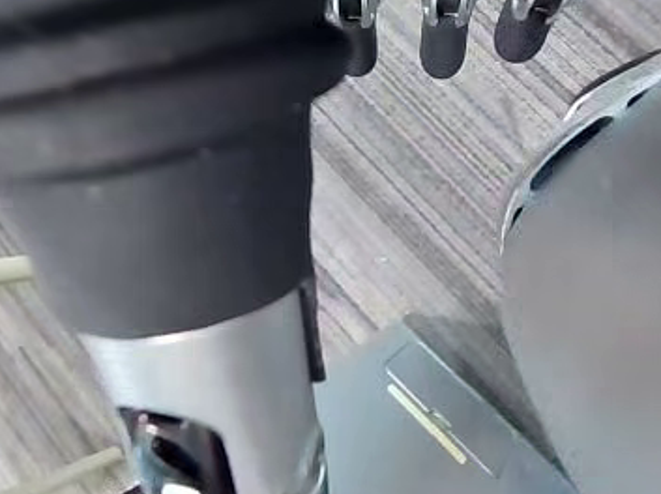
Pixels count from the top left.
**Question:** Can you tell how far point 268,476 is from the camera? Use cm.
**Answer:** 7.8 centimeters

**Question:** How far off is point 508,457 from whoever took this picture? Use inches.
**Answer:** 21.1 inches

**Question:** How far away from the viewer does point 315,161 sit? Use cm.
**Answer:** 69.6 centimeters

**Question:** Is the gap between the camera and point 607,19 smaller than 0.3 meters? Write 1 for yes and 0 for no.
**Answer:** 0

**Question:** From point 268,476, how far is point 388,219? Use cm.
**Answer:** 59.3 centimeters

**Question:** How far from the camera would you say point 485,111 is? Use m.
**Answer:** 0.594 meters

